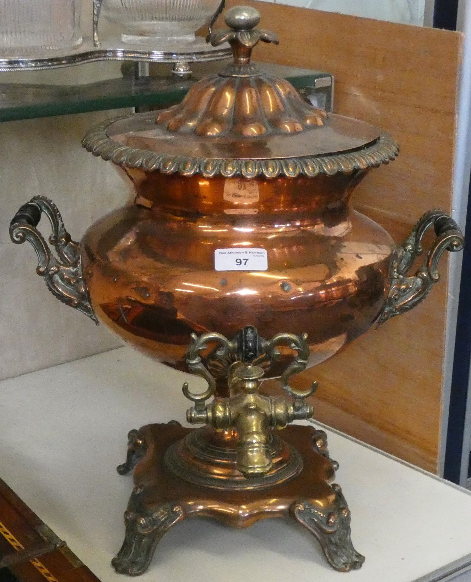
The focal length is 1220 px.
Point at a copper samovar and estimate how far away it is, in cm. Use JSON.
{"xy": [238, 287], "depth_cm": 95.3}
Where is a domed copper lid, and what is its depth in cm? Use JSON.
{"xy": [241, 125], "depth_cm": 98.2}
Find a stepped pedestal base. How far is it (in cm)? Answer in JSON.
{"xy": [231, 502], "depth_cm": 103.8}
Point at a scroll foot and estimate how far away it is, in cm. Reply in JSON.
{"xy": [330, 530], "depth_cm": 102.8}
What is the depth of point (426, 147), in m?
1.12
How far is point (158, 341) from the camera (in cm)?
99.5
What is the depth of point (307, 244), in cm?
98.3
